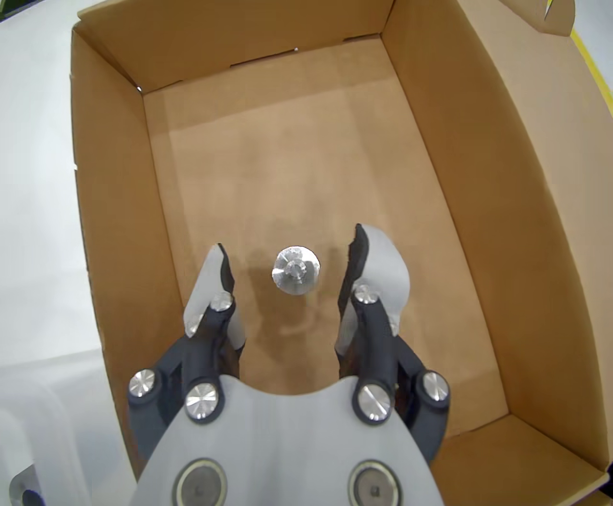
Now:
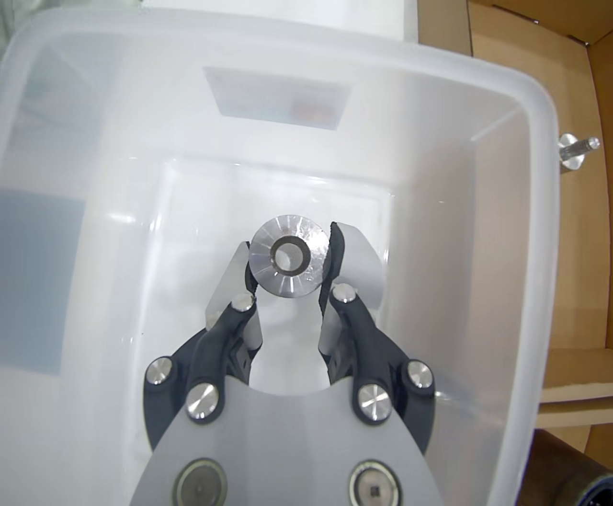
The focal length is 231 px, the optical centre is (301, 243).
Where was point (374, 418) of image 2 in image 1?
on the gripper
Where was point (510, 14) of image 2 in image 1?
[258, 62]
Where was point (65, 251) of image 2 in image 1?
out of view
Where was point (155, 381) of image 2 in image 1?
on the gripper
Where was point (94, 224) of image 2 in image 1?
out of view
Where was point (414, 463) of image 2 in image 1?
on the gripper
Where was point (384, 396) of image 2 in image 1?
on the gripper
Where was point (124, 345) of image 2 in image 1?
out of view
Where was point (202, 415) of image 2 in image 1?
on the gripper
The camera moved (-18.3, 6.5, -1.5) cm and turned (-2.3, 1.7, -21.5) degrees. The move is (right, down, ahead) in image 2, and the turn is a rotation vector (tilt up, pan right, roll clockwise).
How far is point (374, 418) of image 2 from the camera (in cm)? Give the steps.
Same point in image 1: it moves with the camera, so can't triangulate
Depth by eye: about 5.3 cm
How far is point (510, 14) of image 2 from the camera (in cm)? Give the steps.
Same point in image 1: (258, 62)
Lens distortion: too large to triangulate
Depth by eye: about 18.7 cm
